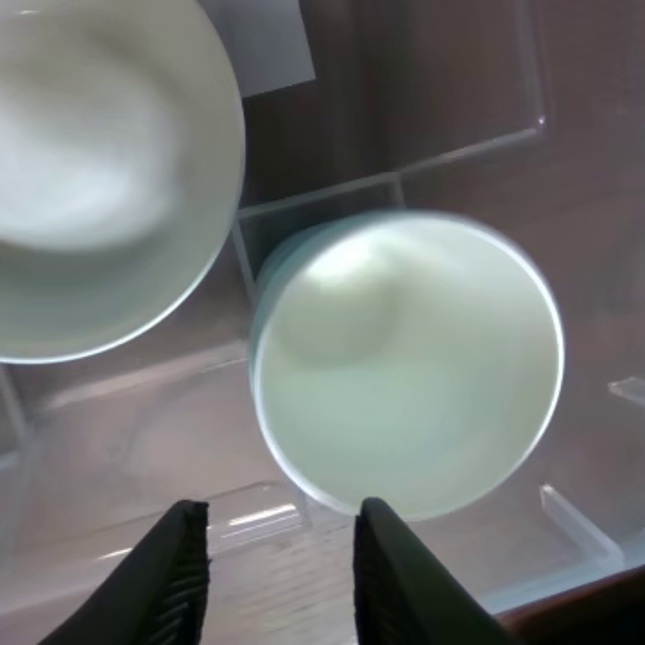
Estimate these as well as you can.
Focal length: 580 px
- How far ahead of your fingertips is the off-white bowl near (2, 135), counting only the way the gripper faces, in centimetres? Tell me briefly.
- Looks like 13.3 centimeters.
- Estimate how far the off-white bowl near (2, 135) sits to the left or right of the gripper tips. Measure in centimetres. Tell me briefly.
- Should be 9.0 centimeters to the left.
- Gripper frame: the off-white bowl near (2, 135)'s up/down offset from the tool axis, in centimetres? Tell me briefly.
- I'd say 4.3 centimeters up.
